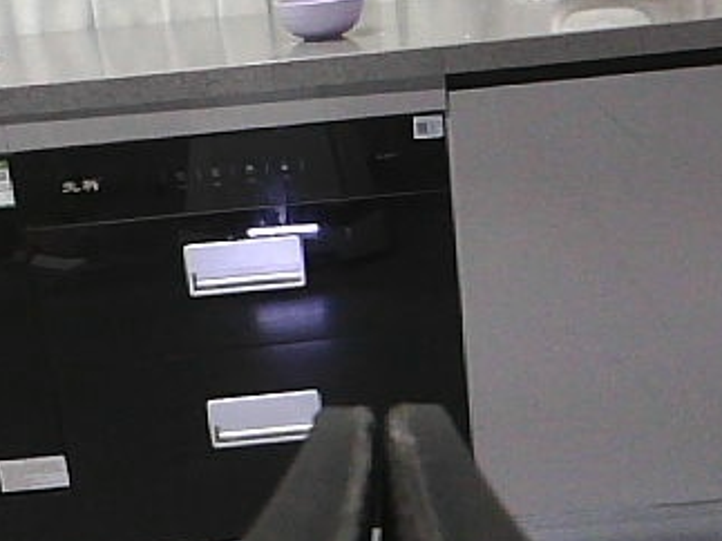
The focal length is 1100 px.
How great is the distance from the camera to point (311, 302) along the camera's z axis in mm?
1516

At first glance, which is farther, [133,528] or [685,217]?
[133,528]

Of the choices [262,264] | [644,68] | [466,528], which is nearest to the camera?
[466,528]

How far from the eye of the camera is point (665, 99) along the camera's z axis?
1399mm

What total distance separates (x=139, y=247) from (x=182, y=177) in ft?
0.377

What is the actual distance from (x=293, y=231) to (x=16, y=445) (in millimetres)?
520

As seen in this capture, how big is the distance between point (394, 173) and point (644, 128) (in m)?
0.325

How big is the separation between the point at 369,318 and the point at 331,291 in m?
0.064

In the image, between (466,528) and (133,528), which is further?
(133,528)

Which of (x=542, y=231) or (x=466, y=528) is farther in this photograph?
(x=542, y=231)

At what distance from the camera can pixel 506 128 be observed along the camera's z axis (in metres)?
1.411

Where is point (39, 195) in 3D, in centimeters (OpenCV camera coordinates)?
(-41.7, -9.7, 145.2)

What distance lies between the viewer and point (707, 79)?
1.392 meters

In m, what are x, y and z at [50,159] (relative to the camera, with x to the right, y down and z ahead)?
(-0.399, -0.142, 1.438)

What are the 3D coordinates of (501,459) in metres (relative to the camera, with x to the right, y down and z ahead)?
(0.198, 0.267, 1.585)

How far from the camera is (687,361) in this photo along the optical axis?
1540 millimetres

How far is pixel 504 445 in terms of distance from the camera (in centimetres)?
158.0

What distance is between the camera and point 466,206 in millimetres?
1452

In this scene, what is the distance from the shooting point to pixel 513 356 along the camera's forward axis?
1.532 m

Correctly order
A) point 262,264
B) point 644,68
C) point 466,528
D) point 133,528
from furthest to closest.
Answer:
point 133,528
point 262,264
point 644,68
point 466,528

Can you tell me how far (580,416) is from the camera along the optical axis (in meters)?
1.564

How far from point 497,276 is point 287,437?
0.379 meters

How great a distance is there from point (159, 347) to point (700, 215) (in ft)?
2.455
